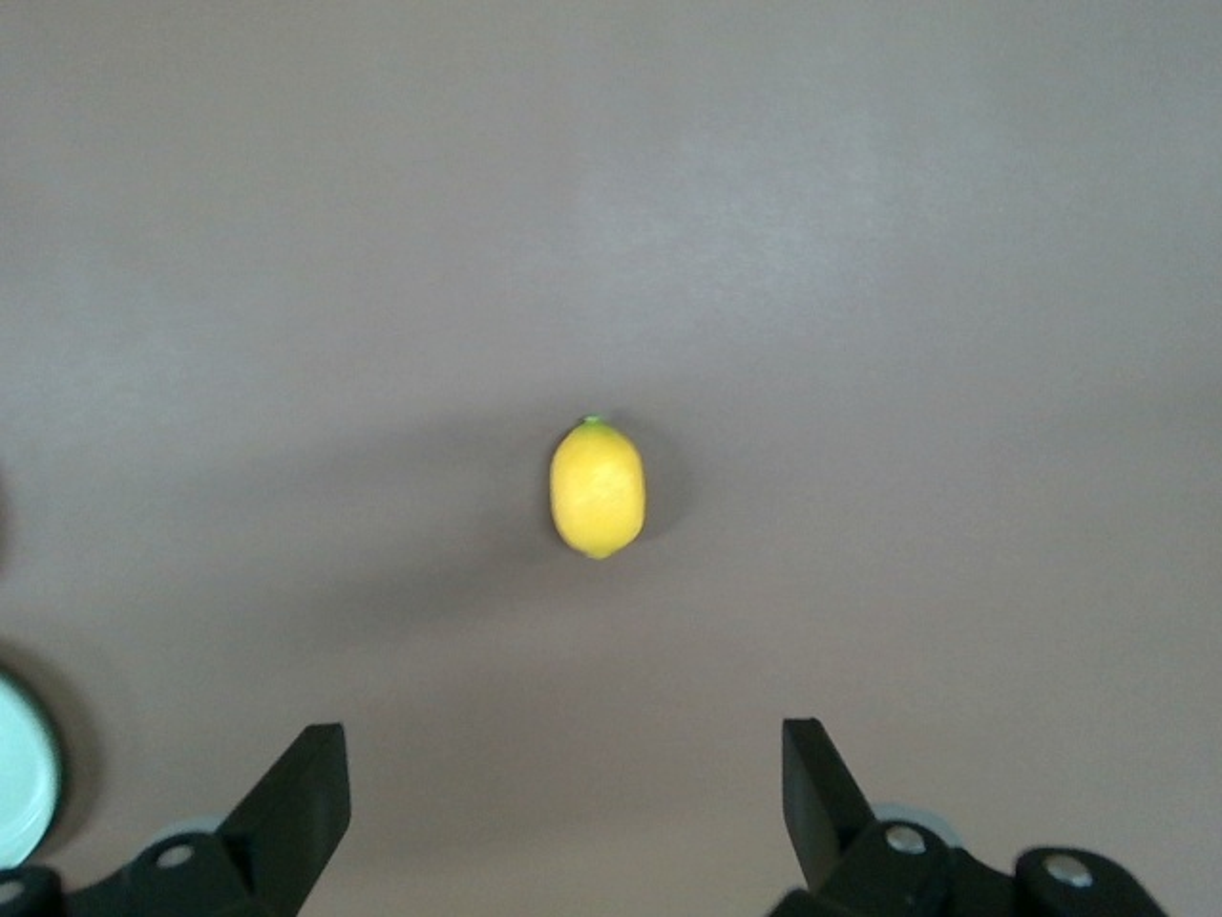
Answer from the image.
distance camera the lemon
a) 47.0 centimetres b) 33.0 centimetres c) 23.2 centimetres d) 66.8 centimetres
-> a
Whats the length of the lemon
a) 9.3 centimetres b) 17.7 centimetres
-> a
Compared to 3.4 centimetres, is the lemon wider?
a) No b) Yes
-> b
